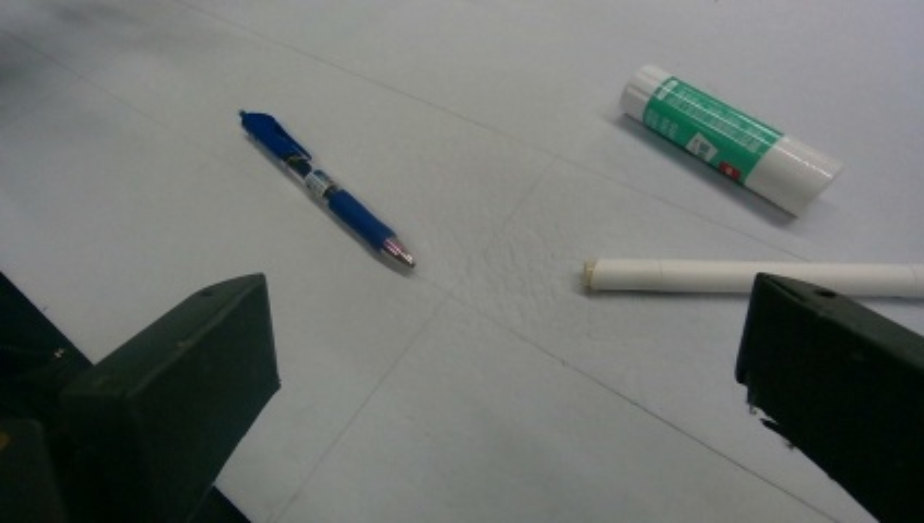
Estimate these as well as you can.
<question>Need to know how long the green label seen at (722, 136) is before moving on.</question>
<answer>Approximately 0.055 metres.</answer>
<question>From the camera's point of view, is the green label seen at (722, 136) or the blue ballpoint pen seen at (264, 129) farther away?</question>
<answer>The blue ballpoint pen.</answer>
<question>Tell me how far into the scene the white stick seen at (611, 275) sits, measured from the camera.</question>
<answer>Approximately 0.190 metres.</answer>
